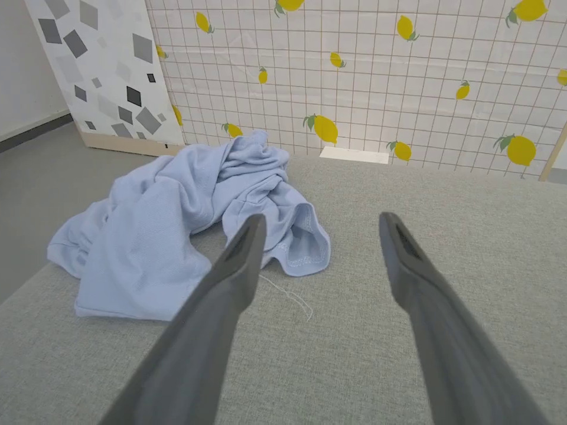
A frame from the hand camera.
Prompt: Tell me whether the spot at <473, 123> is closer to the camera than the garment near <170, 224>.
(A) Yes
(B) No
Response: (B)

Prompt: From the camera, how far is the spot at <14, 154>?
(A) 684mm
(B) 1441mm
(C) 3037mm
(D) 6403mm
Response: (B)

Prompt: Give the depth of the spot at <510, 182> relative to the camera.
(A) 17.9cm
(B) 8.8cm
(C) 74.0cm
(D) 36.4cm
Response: (D)

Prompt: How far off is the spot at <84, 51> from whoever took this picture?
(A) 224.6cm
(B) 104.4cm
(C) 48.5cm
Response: (B)

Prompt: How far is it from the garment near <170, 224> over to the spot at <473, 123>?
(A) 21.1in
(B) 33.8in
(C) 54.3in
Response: (B)

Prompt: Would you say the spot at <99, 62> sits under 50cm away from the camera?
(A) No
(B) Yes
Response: (A)

